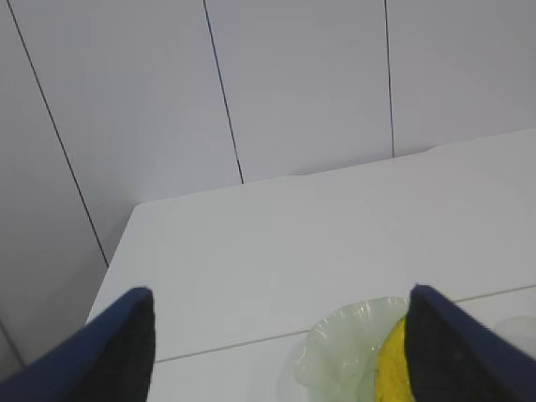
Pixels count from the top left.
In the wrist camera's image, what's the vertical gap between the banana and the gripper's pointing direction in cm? down: 28.1
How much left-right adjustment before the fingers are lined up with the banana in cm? right: 11.9
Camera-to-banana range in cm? 46.3
